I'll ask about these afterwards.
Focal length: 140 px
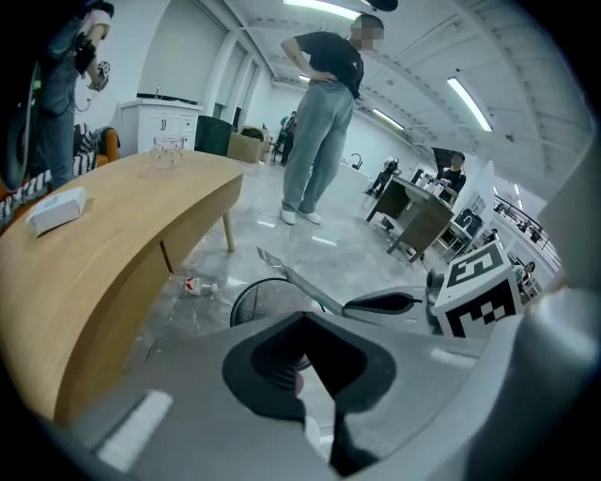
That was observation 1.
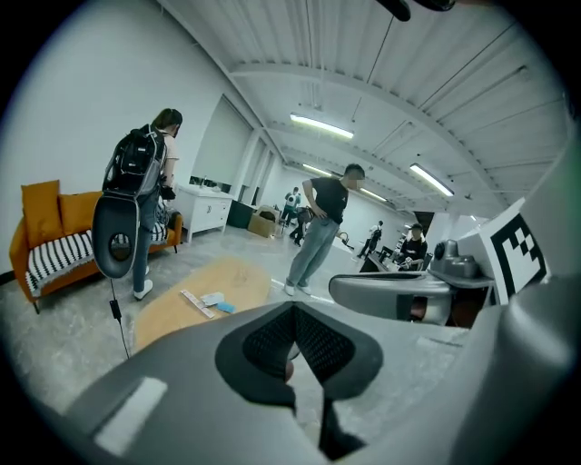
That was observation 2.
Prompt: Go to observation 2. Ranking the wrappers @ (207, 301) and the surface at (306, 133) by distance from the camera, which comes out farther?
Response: the surface at (306, 133)

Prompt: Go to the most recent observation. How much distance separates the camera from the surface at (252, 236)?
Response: 3.108 m

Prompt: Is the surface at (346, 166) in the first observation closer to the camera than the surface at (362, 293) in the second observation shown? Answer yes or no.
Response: no

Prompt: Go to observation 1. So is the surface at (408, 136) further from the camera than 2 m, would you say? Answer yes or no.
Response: yes

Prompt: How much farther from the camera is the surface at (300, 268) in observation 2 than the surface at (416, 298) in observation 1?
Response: 1.496 m

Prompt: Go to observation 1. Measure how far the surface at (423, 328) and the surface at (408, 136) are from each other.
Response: 6.209 m

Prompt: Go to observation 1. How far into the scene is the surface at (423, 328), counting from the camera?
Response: 0.094 m

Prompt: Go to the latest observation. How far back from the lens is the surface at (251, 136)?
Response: 3.066 m

